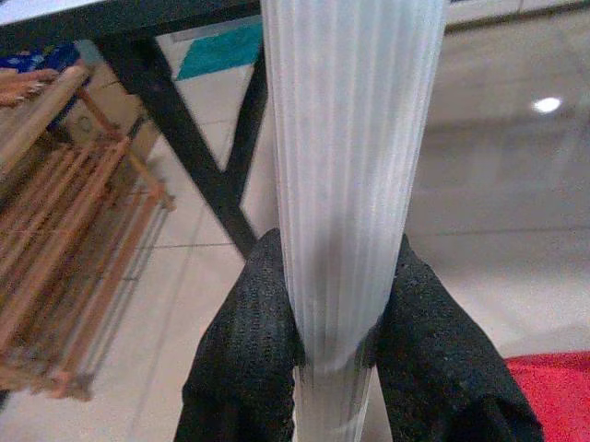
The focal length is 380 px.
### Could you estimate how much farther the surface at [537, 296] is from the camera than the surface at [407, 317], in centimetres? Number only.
66.2

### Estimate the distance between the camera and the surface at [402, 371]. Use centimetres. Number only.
6.5

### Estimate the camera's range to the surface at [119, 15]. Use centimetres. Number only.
19.7

